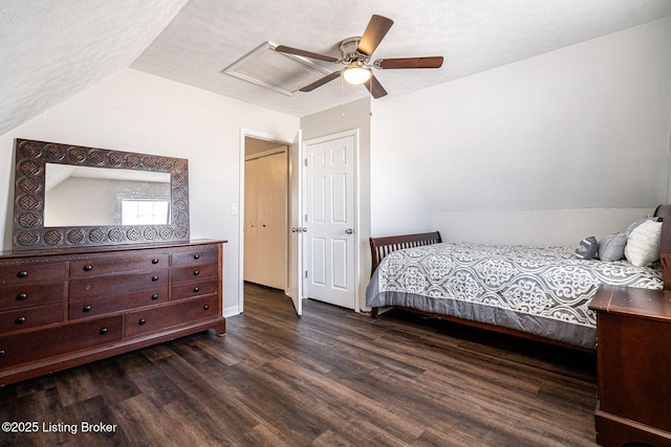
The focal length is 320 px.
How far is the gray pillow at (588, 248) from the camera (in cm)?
268.4
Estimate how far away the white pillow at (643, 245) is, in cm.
228.7
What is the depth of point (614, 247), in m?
2.541
